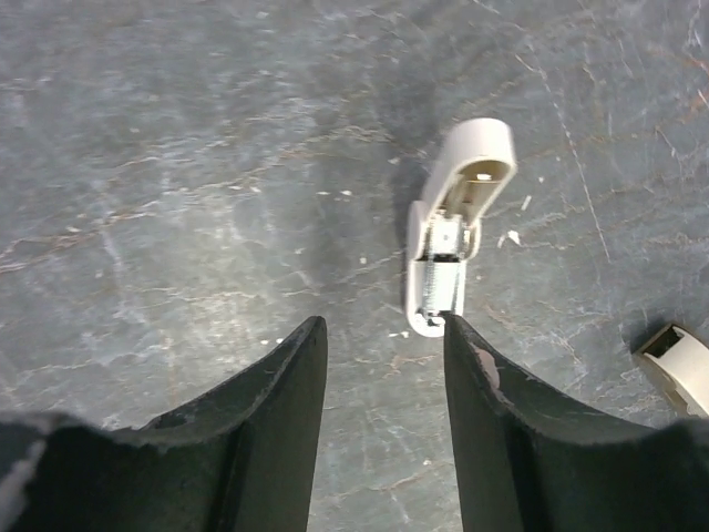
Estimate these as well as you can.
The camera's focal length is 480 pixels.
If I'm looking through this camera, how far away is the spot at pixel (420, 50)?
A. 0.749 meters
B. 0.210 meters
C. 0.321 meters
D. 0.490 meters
B.
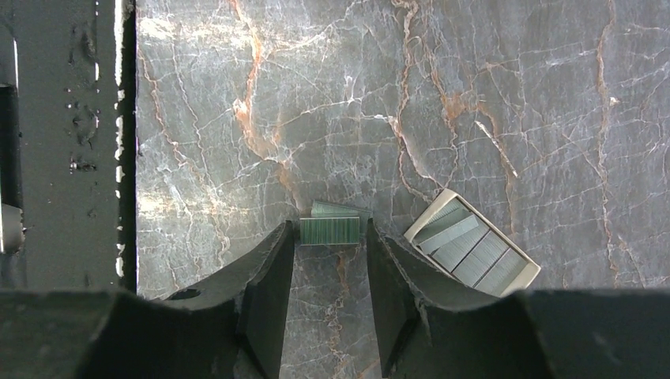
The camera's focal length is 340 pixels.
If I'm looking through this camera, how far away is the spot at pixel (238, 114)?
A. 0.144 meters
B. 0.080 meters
A.
